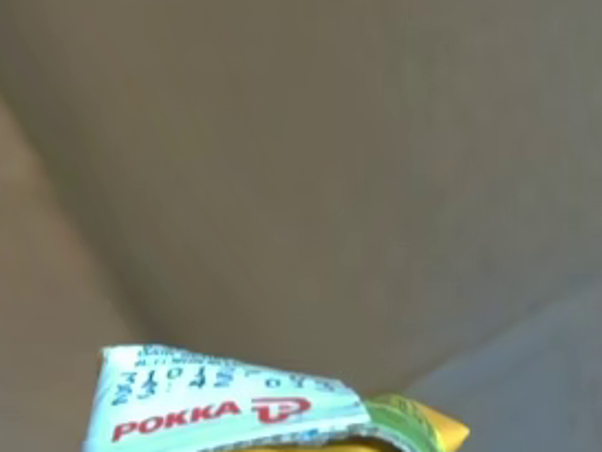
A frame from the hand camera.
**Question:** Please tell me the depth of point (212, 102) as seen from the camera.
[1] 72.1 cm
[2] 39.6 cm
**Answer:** 2

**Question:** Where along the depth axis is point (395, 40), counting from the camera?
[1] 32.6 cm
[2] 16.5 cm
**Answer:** 1

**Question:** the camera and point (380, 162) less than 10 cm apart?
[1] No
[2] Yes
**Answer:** 1

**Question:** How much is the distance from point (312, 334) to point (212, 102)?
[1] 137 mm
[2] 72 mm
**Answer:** 1

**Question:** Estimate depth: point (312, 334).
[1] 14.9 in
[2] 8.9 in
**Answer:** 1

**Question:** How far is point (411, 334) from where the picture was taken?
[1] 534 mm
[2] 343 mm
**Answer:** 2

